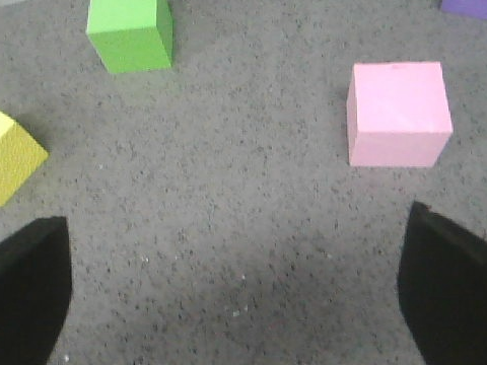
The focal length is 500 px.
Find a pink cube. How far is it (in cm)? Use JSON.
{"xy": [399, 123], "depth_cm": 34.3}
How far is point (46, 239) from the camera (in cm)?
9.2
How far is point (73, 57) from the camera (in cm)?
48.6
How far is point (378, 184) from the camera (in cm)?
38.6
